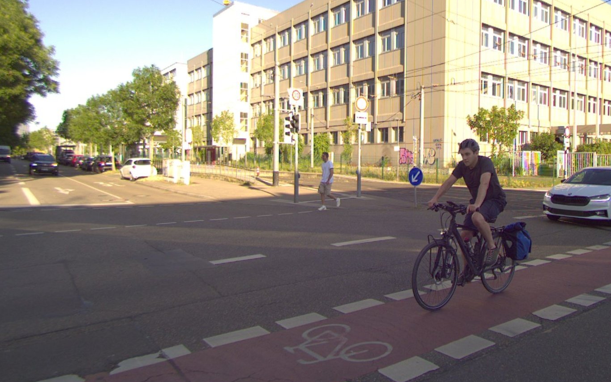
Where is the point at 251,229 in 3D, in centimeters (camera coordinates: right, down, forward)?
(-120, 83, 1022)

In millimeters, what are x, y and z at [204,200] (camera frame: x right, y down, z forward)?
(-4026, 345, 18341)

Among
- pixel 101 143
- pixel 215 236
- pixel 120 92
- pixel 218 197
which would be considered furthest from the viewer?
pixel 101 143

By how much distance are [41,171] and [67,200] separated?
75.0 feet

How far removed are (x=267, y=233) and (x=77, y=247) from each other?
11.4ft

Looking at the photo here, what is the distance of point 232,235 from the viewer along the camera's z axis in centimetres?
935

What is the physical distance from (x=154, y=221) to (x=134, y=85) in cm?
2015

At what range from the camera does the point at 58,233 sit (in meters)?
9.88

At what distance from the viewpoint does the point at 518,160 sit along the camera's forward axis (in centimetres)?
3455

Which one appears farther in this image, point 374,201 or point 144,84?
point 144,84

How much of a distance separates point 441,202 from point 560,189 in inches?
305

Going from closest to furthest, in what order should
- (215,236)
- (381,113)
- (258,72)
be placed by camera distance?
1. (215,236)
2. (381,113)
3. (258,72)

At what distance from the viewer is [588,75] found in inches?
2119

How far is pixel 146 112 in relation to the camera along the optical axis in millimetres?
30350

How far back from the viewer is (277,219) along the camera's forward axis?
38.6ft

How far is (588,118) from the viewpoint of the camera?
5419 centimetres

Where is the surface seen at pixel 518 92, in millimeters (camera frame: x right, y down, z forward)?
(22895, -10196, 45612)

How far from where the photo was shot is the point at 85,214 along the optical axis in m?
13.4

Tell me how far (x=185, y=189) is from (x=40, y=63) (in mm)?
10846

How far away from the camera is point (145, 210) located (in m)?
14.5

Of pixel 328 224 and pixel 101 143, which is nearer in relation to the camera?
pixel 328 224

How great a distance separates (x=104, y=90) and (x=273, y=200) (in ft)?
97.6
